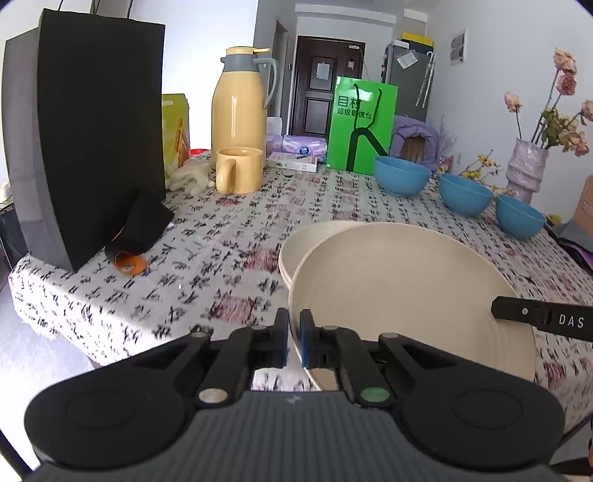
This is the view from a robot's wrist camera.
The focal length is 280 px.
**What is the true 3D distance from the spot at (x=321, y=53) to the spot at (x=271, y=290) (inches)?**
209.0 inches

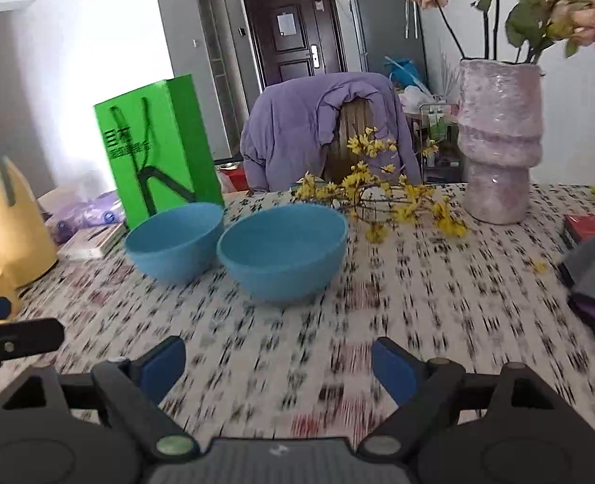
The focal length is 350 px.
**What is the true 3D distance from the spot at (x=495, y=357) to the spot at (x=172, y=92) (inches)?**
22.9 inches

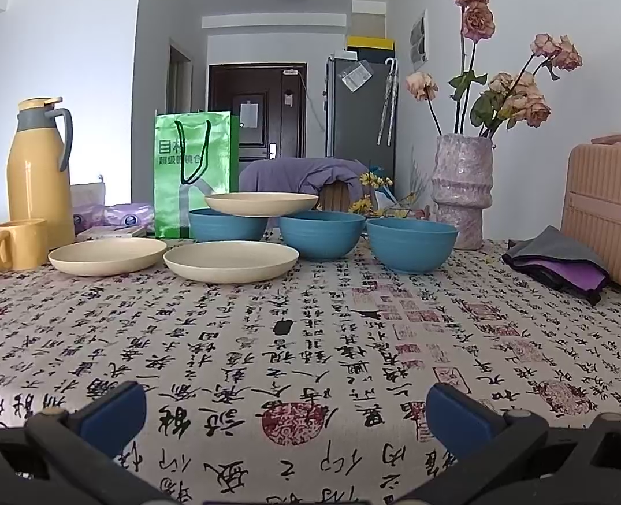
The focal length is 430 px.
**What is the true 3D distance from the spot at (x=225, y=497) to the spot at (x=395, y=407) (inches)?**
5.3 inches

